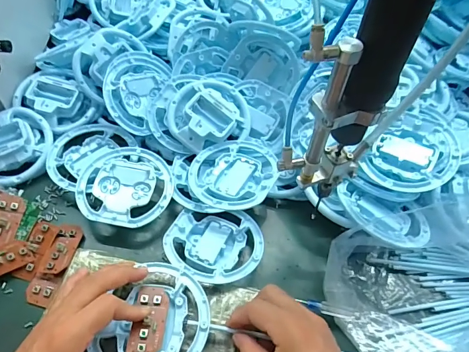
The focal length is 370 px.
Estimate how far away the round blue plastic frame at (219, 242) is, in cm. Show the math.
Edge pixels: (162, 246), (264, 246)
Physical size ≈ 10.9 cm
Size in pixels = 264 - 162 = 102 px
Depth = focal length · physical size / size in pixels = 370 · 10.9 / 102 = 39.5 cm
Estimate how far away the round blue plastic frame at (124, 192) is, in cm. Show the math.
Edge pixels: (75, 187), (173, 187)
Physical size ≈ 11.4 cm
Size in pixels = 173 - 75 = 98 px
Depth = focal length · physical size / size in pixels = 370 · 11.4 / 98 = 43.0 cm
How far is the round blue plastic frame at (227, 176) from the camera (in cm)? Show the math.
Edge pixels: (187, 174), (278, 174)
Physical size ≈ 10.8 cm
Size in pixels = 278 - 187 = 91 px
Depth = focal length · physical size / size in pixels = 370 · 10.8 / 91 = 43.9 cm
